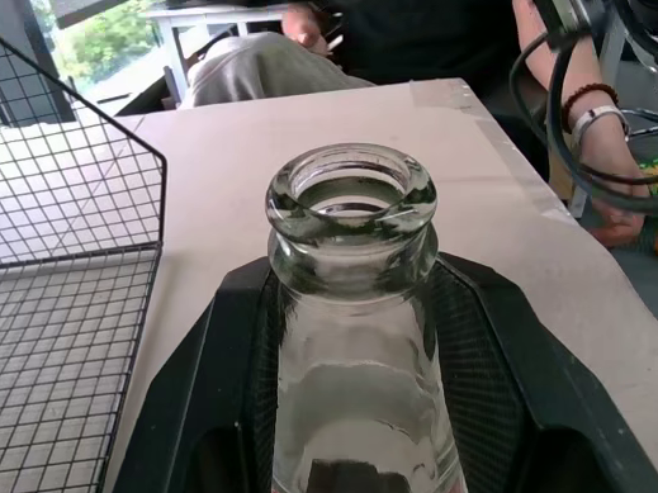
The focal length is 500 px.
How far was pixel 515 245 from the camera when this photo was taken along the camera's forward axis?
324 mm

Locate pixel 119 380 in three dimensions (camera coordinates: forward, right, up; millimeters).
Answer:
(266, -113, -73)

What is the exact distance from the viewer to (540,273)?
0.984 feet

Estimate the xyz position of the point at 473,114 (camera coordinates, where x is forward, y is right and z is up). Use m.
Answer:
(0.502, 0.144, 0.132)

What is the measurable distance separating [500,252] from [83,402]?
25.6 cm

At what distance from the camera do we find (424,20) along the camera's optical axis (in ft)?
2.98

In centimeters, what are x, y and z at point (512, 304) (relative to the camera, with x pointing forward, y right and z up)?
(7.5, 2.7, -0.9)

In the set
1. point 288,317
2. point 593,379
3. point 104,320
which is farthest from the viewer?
point 104,320

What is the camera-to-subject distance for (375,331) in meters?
0.08

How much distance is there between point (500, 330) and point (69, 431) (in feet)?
0.80

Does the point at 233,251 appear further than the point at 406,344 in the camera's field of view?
Yes

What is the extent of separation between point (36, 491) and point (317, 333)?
0.693ft

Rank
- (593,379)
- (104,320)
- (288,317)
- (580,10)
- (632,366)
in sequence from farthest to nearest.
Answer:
(104,320) > (632,366) > (580,10) > (288,317) > (593,379)

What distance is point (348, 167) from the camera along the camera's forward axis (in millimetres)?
85

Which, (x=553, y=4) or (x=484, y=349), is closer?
(x=484, y=349)

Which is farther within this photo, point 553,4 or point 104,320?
point 104,320

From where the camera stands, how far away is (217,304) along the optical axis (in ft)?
0.26

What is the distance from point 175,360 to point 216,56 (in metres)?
0.71

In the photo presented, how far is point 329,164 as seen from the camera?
0.09 m

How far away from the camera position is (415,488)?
9.9cm

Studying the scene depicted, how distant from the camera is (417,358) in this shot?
9.0 centimetres

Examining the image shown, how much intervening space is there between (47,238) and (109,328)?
0.13 meters

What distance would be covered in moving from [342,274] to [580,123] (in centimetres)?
68.9
